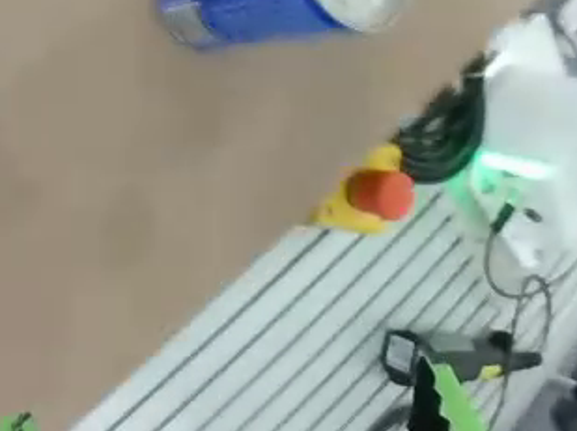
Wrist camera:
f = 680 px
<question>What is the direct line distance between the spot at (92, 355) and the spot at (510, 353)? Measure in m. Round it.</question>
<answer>0.56 metres</answer>
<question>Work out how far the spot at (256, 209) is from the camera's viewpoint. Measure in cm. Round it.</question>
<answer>40 centimetres</answer>
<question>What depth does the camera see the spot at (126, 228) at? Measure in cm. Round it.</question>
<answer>35 centimetres</answer>
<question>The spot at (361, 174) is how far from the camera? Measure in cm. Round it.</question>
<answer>53 centimetres</answer>
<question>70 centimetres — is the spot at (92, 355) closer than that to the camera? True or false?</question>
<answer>True</answer>
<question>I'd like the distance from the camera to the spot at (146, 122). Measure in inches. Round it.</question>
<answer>14 inches</answer>
